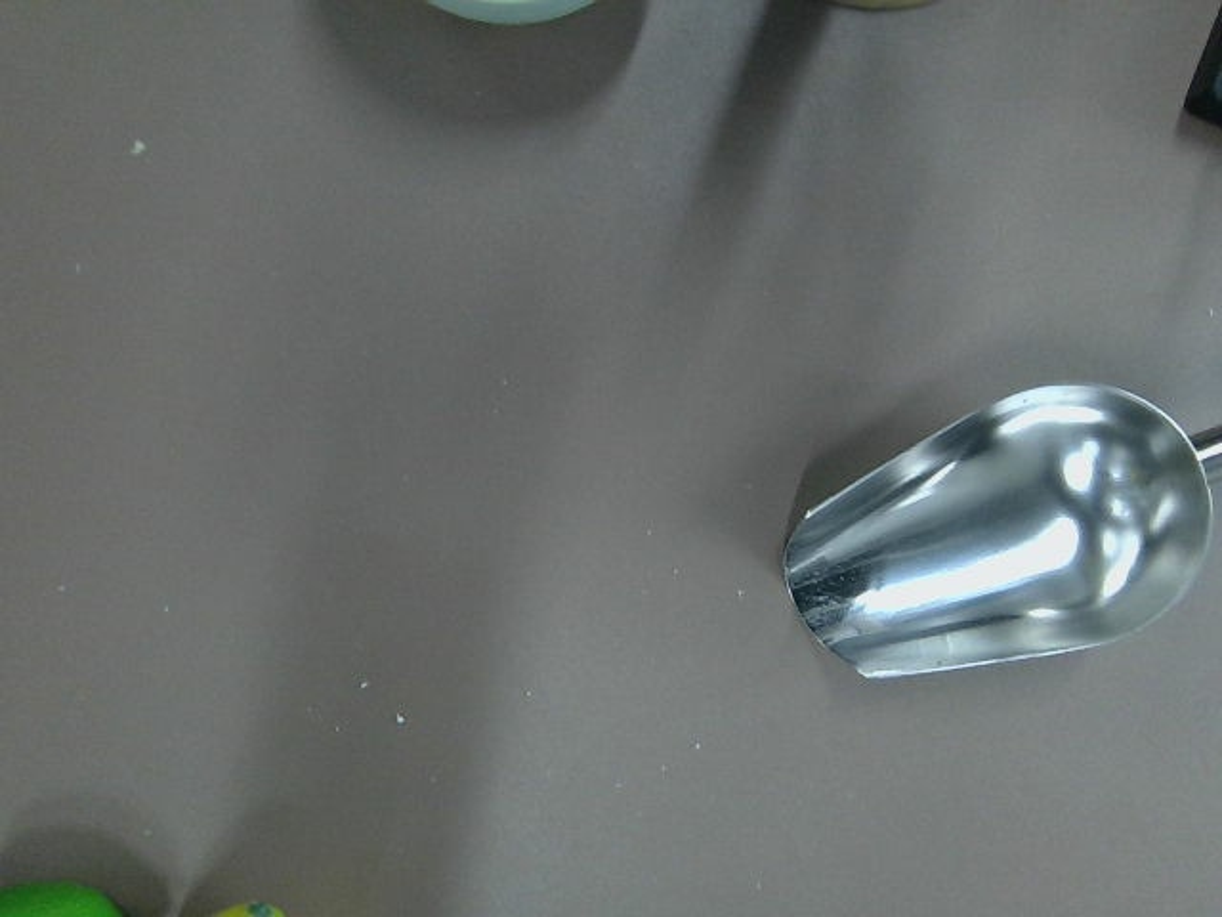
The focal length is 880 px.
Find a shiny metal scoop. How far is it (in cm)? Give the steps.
Position in the image: (1041, 526)
Edges: (988, 407), (1026, 656)
Apparent span = √((1026 - 988)² + (656 - 407)²) = 252 px
Physical span ≈ 9.6 cm
Depth = focal length × physical span / apparent span = 880 × 9.6 / 252 = 33.5 cm
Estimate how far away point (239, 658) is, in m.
0.343
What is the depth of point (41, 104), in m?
0.340
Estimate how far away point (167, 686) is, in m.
0.342
